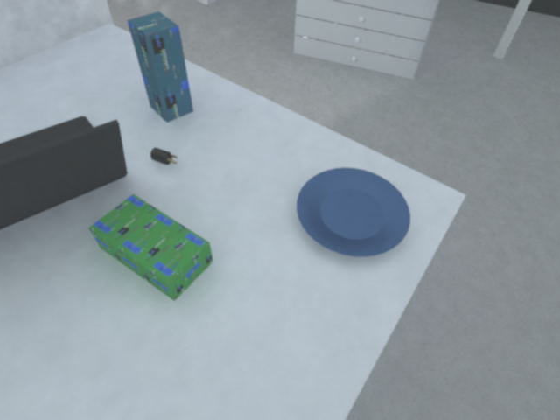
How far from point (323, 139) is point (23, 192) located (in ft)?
1.939

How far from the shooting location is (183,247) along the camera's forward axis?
657mm

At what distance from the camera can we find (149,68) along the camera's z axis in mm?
860

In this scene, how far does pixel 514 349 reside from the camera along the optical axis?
58.60 inches

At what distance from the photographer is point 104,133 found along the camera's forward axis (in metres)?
0.652

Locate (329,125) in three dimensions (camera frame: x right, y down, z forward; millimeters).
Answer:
(295, -497, 2319)

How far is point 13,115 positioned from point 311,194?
70.1 centimetres

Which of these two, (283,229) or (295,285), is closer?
(295,285)

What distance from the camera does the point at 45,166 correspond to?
0.645m

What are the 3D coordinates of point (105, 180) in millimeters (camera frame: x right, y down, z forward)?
(-337, -57, 802)

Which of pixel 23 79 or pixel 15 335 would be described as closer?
pixel 15 335

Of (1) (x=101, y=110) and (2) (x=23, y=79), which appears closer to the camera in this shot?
(1) (x=101, y=110)

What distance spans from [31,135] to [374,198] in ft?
2.422

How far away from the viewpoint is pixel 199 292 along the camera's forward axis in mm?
674

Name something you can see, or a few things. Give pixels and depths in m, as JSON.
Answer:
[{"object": "laptop", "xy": [25, 178], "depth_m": 0.644}, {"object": "plug", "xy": [162, 156], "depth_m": 0.840}, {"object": "plate", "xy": [353, 212], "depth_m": 0.787}, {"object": "box", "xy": [153, 246], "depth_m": 0.657}]

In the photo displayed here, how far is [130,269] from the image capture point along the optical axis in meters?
0.698

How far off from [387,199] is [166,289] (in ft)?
1.488

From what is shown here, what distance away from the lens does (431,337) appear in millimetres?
1517
